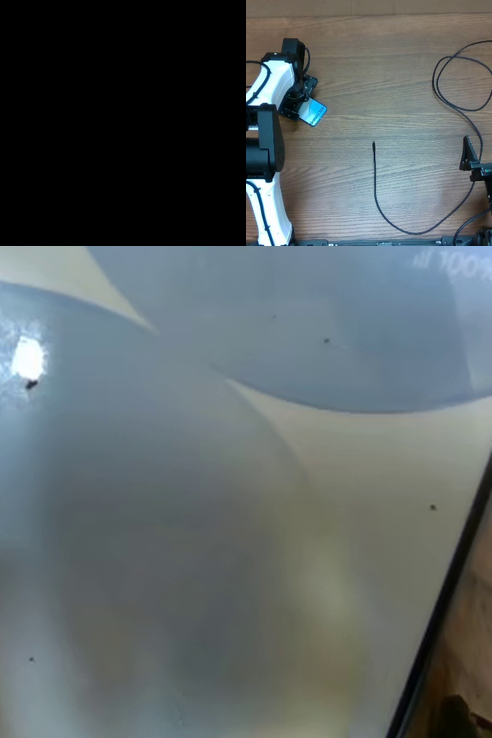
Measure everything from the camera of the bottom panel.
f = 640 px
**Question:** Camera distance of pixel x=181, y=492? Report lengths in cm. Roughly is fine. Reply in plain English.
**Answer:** Measured from the camera, pixel x=181, y=492 is 8 cm away.

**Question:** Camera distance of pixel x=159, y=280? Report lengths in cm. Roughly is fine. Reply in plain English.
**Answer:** Measured from the camera, pixel x=159, y=280 is 7 cm away.

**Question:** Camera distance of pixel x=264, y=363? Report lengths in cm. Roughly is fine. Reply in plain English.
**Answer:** Measured from the camera, pixel x=264, y=363 is 8 cm away.

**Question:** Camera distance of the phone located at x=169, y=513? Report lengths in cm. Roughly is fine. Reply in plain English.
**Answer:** Measured from the camera, the phone located at x=169, y=513 is 8 cm away.

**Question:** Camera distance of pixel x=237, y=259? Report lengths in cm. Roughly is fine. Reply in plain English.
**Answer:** Measured from the camera, pixel x=237, y=259 is 7 cm away.

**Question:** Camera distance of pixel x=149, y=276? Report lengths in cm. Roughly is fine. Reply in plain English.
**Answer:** Measured from the camera, pixel x=149, y=276 is 7 cm away.

